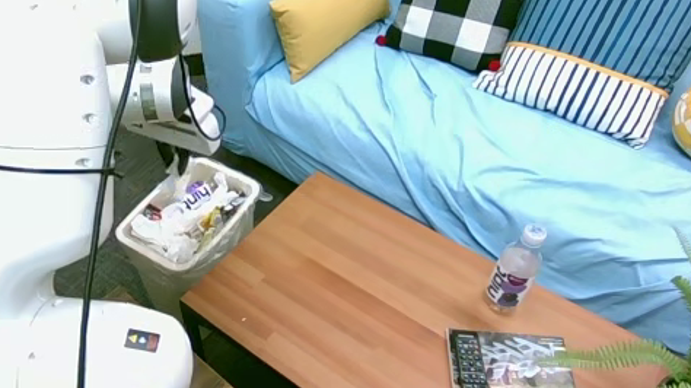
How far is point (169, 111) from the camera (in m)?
0.896
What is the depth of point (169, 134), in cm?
107.9
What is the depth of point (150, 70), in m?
0.885
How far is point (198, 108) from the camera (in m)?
1.015
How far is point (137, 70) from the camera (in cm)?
88.7
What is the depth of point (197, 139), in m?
1.053
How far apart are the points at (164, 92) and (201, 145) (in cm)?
19.3
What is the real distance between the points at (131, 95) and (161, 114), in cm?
5.3
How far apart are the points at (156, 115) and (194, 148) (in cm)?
18.2
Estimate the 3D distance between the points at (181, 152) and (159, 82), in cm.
25.0
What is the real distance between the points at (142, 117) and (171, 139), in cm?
19.0
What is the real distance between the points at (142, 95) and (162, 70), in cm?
5.0
